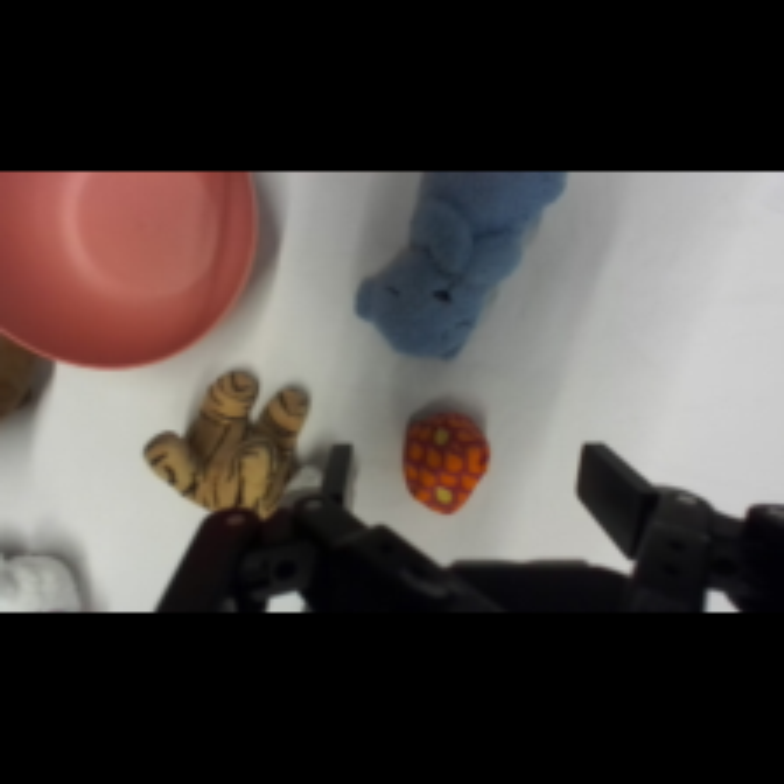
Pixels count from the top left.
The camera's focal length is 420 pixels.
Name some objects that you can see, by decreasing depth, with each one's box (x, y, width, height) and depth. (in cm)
1. pink bowl: [0, 172, 259, 196], 28.9 cm
2. brown plush toy: [0, 336, 38, 84], 28.1 cm
3. orange patterned ball: [406, 413, 84, 101], 27.7 cm
4. brown plush toy: [144, 371, 164, 147], 26.5 cm
5. blue plush toy: [357, 172, 210, 185], 23.8 cm

